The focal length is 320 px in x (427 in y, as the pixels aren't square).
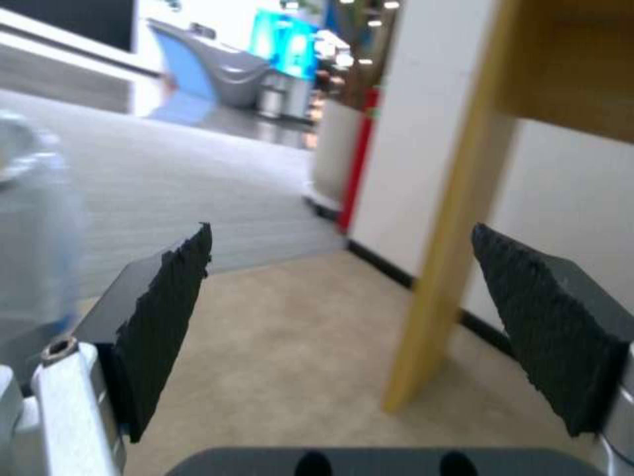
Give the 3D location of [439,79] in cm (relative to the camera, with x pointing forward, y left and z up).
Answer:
(124.8, -47.0, 45.7)

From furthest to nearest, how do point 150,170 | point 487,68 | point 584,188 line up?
1. point 150,170
2. point 584,188
3. point 487,68

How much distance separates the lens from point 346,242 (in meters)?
1.638

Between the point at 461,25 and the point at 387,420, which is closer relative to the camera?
the point at 387,420

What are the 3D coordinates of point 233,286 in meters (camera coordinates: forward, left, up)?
(0.947, 0.256, -0.114)

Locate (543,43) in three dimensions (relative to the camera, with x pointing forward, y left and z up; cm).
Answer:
(71.4, -50.4, 32.3)

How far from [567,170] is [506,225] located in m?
0.211

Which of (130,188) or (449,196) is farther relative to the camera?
(130,188)

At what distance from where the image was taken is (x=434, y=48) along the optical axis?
1255mm

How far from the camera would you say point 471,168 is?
0.593 meters

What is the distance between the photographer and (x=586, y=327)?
7.6cm

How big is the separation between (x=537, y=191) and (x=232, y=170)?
1718 millimetres

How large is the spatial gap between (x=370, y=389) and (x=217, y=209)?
982 mm

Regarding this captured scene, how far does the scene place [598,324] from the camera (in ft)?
0.239

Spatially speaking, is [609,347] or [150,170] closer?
[609,347]

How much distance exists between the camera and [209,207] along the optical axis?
4.704 ft

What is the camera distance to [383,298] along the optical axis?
3.927 feet

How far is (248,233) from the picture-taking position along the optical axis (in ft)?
4.360

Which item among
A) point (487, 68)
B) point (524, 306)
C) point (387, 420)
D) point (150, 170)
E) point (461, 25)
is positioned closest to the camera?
point (524, 306)

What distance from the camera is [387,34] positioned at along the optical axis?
5.755ft

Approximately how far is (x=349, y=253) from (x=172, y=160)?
1137 mm

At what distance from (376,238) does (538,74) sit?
791 mm

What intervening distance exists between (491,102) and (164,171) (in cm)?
155.9
